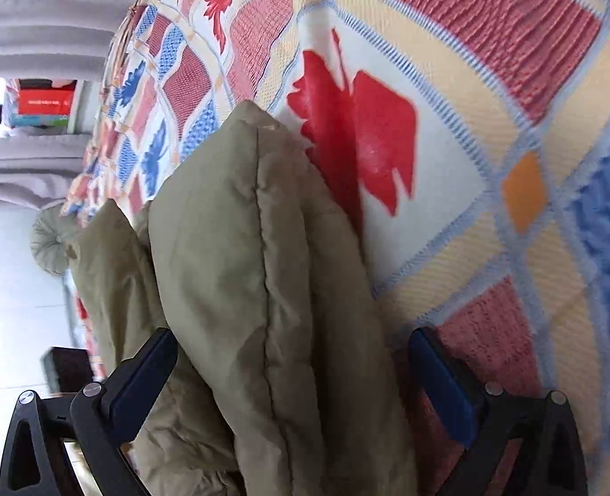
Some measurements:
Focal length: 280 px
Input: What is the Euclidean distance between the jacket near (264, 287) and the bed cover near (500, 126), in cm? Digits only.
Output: 10.4
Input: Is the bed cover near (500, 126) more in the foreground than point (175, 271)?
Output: yes
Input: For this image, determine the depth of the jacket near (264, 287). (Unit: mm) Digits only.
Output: 92
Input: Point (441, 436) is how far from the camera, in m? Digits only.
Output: 0.101
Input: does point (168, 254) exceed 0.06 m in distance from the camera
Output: yes
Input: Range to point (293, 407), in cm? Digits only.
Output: 8.7
